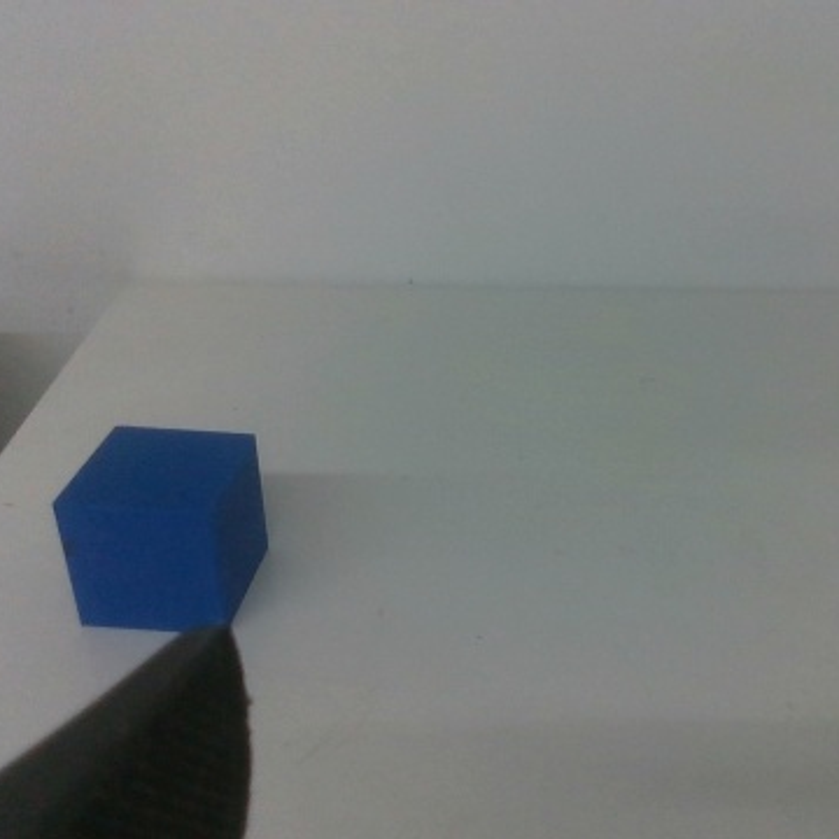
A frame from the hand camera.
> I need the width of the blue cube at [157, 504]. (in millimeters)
71 mm.
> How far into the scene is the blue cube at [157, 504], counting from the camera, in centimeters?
34.1 cm.
